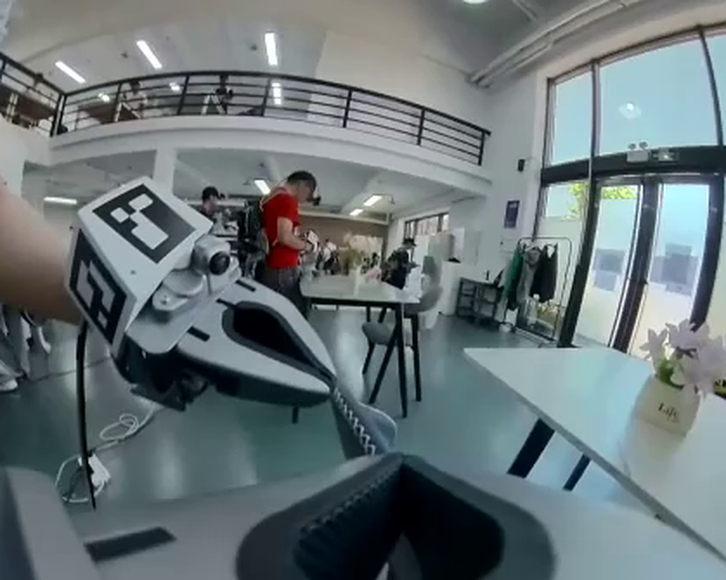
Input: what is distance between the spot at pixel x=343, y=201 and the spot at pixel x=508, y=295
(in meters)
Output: 3.547
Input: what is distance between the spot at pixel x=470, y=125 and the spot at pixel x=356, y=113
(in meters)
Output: 2.004
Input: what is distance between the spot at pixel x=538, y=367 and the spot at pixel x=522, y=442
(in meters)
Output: 1.116
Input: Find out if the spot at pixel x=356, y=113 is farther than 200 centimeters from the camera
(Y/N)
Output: Y.
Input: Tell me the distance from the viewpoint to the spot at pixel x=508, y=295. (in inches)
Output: 132.5
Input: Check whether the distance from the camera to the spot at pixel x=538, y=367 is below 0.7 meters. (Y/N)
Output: Y.
